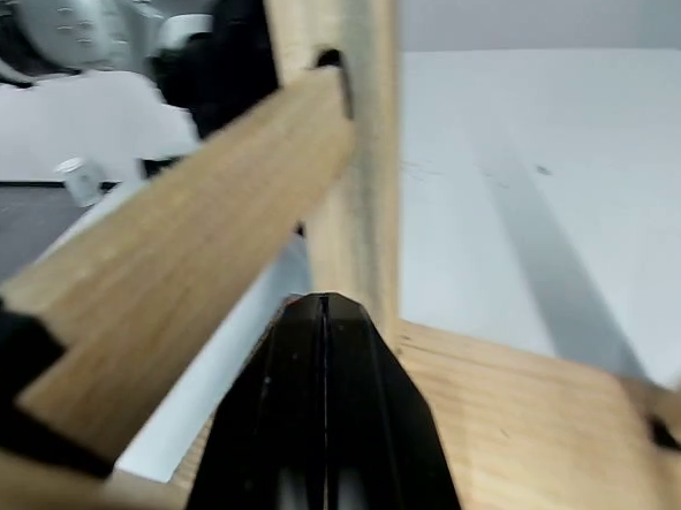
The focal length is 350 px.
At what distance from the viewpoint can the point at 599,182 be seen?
1.025 ft

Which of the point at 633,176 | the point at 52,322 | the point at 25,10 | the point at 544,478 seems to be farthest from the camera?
the point at 633,176

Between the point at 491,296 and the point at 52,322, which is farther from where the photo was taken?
the point at 491,296

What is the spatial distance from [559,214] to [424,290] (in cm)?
14.0

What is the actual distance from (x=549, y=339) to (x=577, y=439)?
66mm

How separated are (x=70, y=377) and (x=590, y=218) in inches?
12.70

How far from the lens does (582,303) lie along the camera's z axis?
0.208 metres

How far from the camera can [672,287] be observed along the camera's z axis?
215 millimetres

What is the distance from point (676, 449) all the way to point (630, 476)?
2.3 centimetres

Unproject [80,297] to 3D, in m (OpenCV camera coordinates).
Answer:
(-0.047, 0.008, 0.062)

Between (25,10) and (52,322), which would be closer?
(52,322)

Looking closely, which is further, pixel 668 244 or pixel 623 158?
pixel 623 158

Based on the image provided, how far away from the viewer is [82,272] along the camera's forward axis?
0.062 m

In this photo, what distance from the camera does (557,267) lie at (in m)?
0.233

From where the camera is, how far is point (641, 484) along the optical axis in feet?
0.391

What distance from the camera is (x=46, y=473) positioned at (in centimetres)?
5.6

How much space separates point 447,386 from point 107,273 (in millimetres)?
139

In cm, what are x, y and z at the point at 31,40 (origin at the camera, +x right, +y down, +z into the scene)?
(-18.9, -13.2, 21.6)

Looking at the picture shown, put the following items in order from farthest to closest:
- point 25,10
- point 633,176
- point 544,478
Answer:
1. point 633,176
2. point 25,10
3. point 544,478

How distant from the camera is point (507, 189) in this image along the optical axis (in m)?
0.311

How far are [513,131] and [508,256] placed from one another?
0.719 feet

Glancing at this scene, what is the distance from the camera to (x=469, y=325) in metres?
0.199

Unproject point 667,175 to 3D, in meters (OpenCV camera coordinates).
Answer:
(0.285, -0.068, 0.316)
